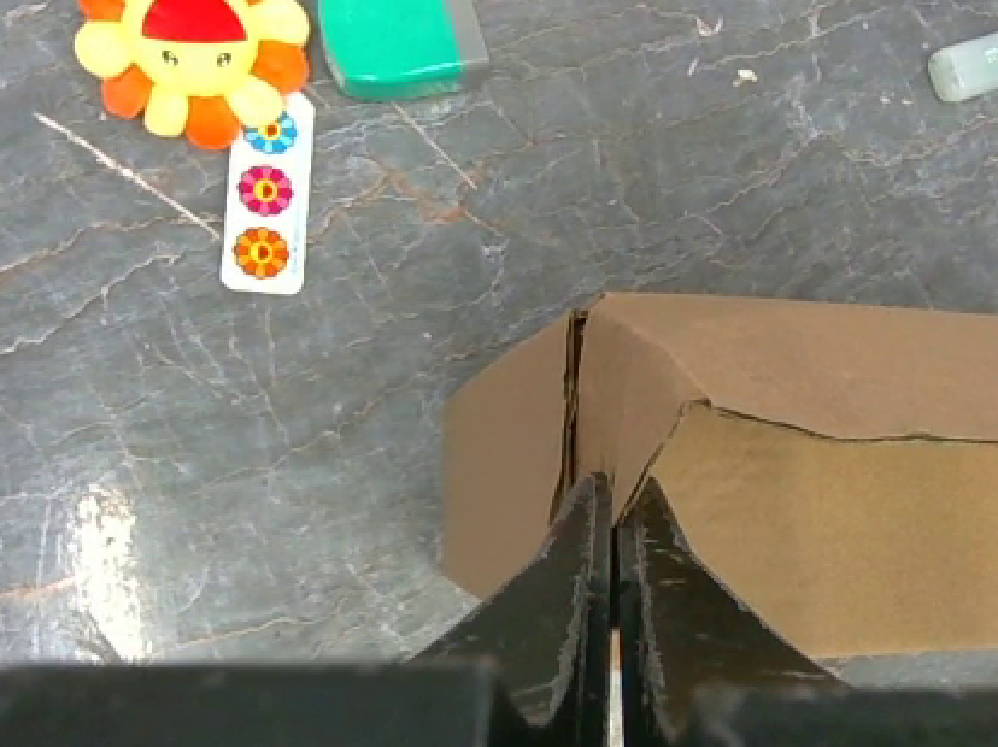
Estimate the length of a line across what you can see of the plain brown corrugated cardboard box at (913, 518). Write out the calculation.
Physical size ≈ 6.3 cm
Opposite edges: (906, 650), (925, 315)
Size in pixels = √((925 − 906)² + (650 − 315)²) = 336 px
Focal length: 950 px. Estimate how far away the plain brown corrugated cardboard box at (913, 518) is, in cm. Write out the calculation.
Depth = focal length × physical size ÷ size in pixels = 950 × 6.3 ÷ 336 = 17.8 cm
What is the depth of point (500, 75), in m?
0.350
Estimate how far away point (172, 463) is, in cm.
30.4
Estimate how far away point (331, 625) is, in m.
0.315
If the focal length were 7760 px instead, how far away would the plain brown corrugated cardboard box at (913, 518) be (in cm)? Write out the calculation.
Depth = focal length × physical size ÷ size in pixels = 7760 × 6.3 ÷ 336 = 145.5 cm
